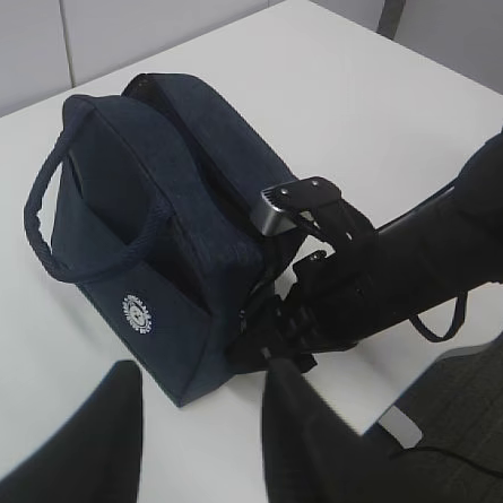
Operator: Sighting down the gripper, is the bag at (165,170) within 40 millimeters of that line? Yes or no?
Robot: yes
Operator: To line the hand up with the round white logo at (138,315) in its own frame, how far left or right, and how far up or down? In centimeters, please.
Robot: 5 centimeters left; 13 centimeters down
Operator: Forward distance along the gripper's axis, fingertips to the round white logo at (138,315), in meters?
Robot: approximately 0.29 meters
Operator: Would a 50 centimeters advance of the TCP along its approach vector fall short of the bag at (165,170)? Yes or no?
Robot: no
